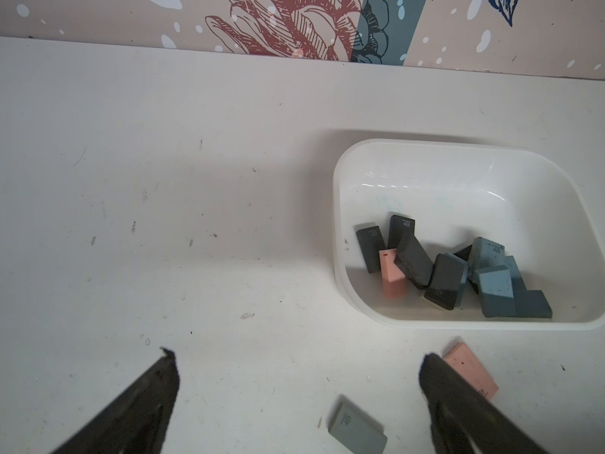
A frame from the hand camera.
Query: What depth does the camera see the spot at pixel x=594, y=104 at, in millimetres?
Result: 396 millimetres.
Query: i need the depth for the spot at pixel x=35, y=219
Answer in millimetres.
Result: 259 millimetres.
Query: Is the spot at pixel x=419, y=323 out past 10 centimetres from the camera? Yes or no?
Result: Yes.
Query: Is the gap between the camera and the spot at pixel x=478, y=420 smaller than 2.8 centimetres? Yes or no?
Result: No.
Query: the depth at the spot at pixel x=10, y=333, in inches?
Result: 8.8 inches.
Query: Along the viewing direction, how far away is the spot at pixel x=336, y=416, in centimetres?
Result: 22.4 centimetres.
